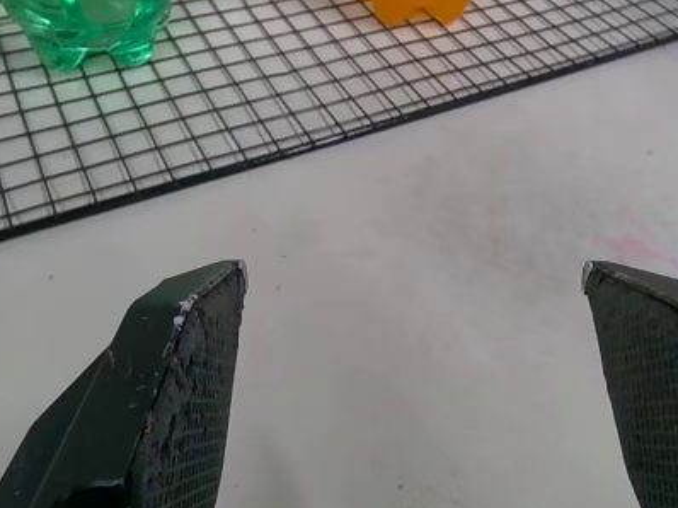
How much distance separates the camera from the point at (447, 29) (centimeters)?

roughly 28.6 centimeters

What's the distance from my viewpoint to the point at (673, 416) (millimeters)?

roughly 76 millimeters

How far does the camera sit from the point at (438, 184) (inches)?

roughly 8.8 inches

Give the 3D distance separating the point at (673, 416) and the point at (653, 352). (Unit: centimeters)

roughly 0.9 centimeters

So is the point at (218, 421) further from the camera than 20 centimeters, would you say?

no

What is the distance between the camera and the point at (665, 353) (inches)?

roughly 3.1 inches

